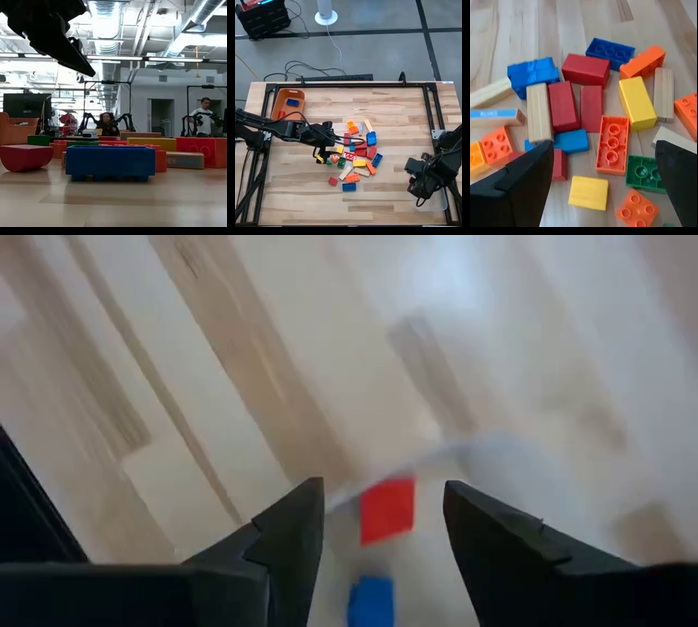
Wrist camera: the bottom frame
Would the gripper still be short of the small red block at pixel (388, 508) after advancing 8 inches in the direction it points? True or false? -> False
